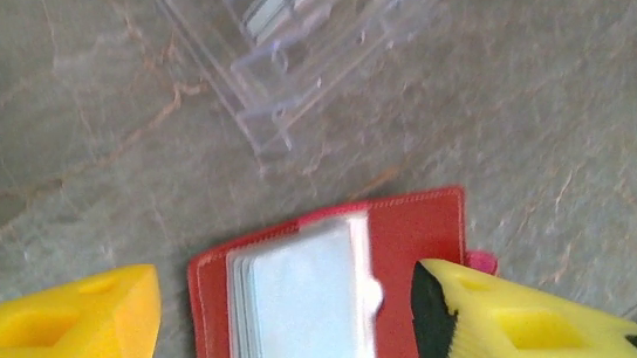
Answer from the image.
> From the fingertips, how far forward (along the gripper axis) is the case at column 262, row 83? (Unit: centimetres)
about 12 cm
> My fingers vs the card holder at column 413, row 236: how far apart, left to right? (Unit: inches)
right by 3 in
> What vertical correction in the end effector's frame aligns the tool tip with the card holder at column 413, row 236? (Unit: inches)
down by 4 in
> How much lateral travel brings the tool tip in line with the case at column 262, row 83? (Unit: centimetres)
left by 1 cm
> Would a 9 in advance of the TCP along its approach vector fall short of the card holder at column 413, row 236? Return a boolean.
false
